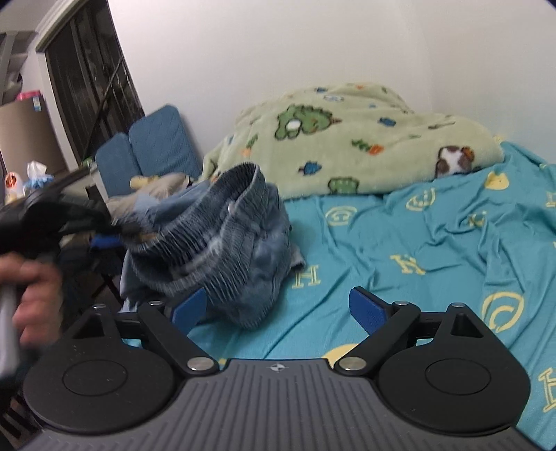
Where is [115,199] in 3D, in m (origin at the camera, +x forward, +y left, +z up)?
(1.105, 0.813, 0.134)

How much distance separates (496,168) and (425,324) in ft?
1.651

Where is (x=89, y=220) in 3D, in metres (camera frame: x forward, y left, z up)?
(0.176, 0.159, 0.005)

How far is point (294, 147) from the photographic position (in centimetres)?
64.9

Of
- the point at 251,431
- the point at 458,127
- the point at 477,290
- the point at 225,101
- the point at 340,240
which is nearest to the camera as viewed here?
the point at 251,431

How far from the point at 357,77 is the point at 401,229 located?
0.931 meters

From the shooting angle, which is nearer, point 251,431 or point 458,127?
point 251,431

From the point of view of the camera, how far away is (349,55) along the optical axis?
3.153 ft

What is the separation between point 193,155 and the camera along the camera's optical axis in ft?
3.929

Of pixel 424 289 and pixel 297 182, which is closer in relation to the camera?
pixel 424 289

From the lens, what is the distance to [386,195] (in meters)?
0.516

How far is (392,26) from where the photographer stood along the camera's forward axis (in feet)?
2.787

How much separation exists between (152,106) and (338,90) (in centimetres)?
97.0

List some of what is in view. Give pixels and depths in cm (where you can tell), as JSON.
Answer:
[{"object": "turquoise bedsheet", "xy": [400, 250], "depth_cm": 34.7}, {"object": "green fleece blanket", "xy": [348, 139], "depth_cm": 60.1}, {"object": "blue shorts", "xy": [222, 243]}]

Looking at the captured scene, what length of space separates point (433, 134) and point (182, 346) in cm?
63.3

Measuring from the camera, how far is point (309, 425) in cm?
3.6

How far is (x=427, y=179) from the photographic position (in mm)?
458

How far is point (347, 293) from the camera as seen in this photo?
289 mm
